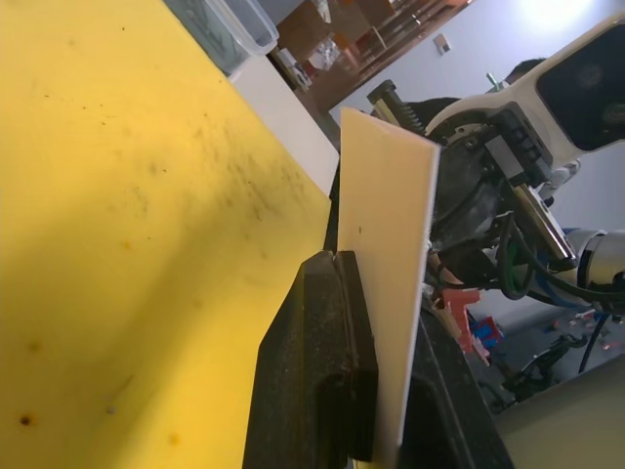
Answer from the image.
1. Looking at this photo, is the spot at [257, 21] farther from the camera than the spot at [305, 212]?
yes
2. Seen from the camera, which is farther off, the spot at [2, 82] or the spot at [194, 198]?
the spot at [194, 198]
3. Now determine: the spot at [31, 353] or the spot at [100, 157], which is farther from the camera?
the spot at [100, 157]
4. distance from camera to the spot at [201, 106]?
12.4 inches
